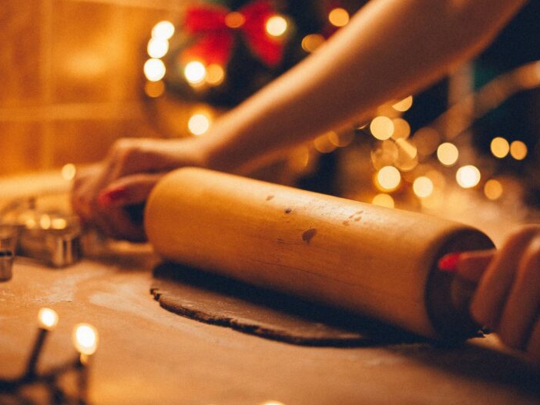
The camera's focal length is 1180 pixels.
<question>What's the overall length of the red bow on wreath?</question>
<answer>~9.9 cm</answer>
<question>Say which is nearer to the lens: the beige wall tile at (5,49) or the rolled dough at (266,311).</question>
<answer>The rolled dough</answer>
